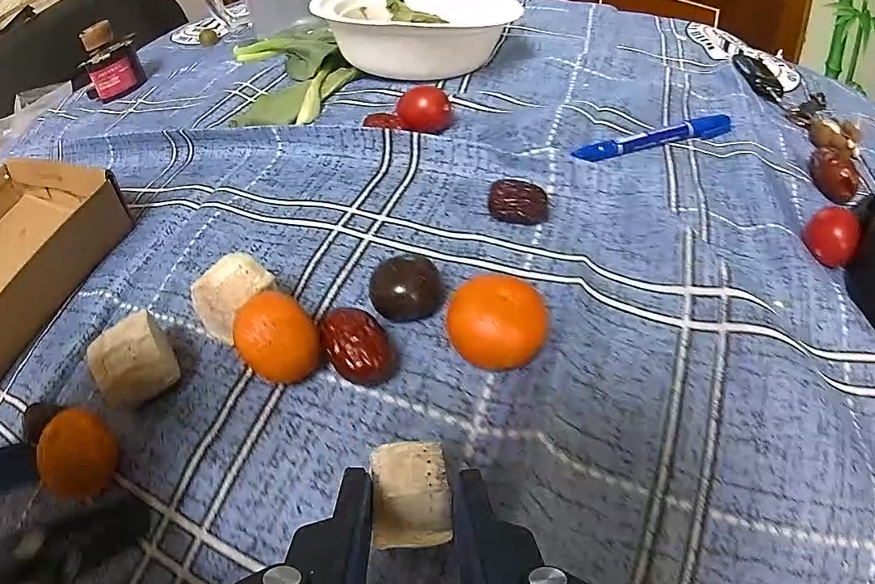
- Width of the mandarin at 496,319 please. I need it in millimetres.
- 34 millimetres.
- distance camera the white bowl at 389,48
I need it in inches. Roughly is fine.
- 11 inches.
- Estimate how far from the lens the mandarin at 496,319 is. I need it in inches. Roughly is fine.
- 6 inches.
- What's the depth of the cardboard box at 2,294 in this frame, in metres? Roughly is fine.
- 0.18 metres.
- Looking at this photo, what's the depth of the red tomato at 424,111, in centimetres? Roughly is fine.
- 25 centimetres.
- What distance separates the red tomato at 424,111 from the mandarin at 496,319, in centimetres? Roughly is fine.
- 16 centimetres.
